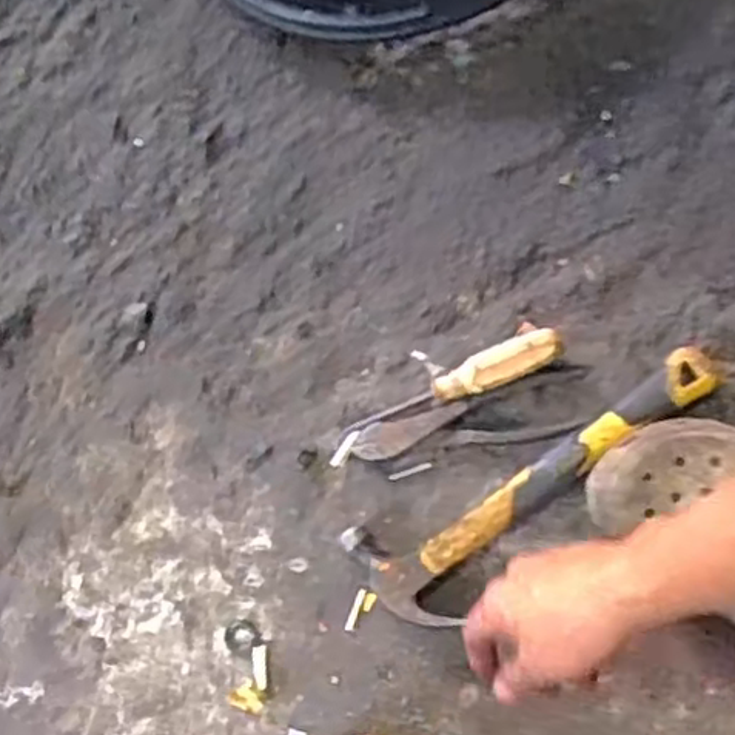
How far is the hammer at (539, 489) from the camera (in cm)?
70.4
